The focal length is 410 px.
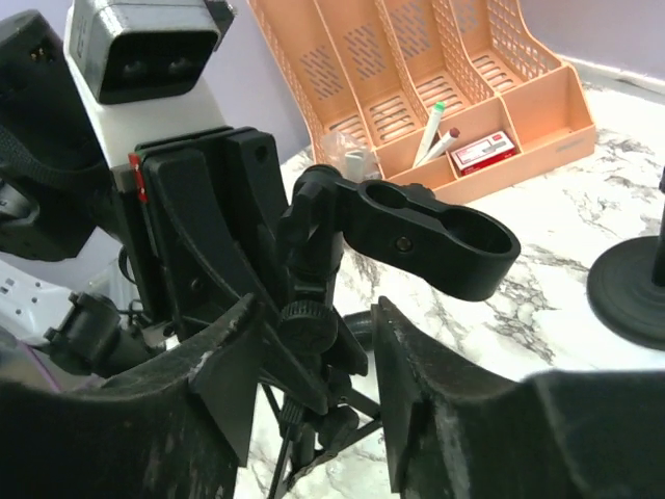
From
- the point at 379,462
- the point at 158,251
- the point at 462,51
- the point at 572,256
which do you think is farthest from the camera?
the point at 462,51

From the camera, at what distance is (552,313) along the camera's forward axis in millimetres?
393

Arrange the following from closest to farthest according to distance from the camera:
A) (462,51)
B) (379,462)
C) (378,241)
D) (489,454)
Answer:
(489,454) < (378,241) < (379,462) < (462,51)

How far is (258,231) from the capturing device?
0.606ft

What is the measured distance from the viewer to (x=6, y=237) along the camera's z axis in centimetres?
25.5

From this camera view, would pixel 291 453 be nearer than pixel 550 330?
Yes

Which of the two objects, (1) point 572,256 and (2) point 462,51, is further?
(2) point 462,51

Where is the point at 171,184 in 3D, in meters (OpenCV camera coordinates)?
(-0.063, -0.026, 0.156)

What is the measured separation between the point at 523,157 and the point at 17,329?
0.596m

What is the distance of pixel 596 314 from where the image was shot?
0.371m

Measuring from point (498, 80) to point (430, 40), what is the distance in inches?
5.20

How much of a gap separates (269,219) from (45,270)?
75.5 centimetres

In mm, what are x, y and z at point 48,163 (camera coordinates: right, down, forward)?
(-144, -45, 202)

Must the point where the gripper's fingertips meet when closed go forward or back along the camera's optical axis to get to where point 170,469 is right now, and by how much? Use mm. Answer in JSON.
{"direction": "back", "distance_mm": 82}

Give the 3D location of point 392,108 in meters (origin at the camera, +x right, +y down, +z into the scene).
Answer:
(0.099, -0.251, 0.710)

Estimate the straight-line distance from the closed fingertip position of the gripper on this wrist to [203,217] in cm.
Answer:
6.1

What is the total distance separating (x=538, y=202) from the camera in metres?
0.476

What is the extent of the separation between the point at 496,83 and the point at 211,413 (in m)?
0.687

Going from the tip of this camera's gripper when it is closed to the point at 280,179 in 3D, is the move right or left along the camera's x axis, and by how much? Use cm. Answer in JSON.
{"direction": "left", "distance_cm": 2.1}

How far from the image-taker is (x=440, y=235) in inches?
4.86

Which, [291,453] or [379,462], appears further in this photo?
[379,462]

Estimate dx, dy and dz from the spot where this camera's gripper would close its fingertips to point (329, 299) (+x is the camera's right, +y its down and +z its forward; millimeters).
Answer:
(4, -2, 6)

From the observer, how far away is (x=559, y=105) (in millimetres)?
499

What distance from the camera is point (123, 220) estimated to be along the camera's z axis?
175mm

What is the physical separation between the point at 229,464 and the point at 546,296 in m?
0.386

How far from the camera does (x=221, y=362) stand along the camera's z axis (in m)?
0.094

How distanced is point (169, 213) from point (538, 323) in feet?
1.181
